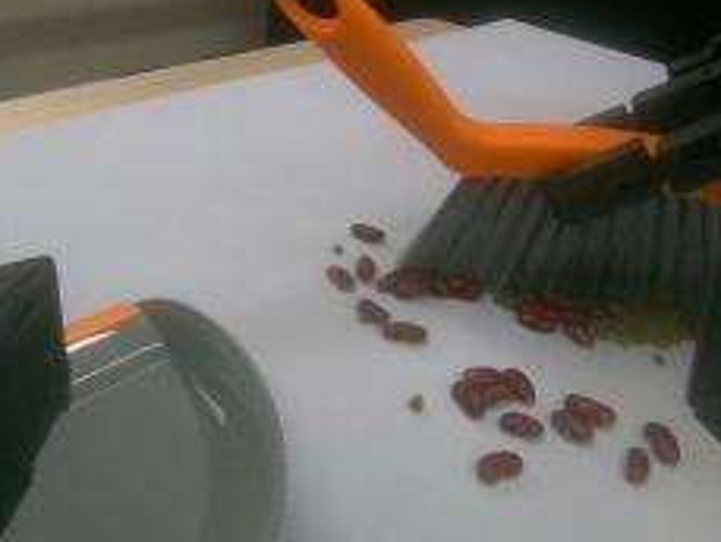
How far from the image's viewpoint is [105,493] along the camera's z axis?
201 millimetres

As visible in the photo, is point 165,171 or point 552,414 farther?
point 165,171

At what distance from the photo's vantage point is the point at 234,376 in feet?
0.712

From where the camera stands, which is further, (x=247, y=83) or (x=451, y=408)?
(x=247, y=83)

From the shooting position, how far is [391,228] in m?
0.344

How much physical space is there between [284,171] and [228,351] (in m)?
0.183

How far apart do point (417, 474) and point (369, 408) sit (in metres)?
0.031

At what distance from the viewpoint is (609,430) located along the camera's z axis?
9.77 inches

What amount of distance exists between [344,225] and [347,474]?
0.498 feet

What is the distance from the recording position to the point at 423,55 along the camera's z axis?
1.953 feet

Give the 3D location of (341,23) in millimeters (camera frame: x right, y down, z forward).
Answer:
(-7, -87, 236)

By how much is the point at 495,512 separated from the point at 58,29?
1535 millimetres

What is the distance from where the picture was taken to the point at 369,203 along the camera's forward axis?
36.5 centimetres

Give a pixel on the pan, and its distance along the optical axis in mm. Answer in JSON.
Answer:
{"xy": [162, 477], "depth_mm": 207}

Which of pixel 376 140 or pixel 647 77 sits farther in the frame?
pixel 647 77

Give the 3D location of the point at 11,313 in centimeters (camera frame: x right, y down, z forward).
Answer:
(-3.8, 0.5, 7.2)

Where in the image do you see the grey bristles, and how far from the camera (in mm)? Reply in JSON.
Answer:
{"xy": [568, 247], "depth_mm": 328}

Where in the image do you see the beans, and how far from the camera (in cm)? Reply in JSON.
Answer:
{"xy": [521, 395], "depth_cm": 25.4}

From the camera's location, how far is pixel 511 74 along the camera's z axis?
57.2cm

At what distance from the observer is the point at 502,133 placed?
10.43 inches
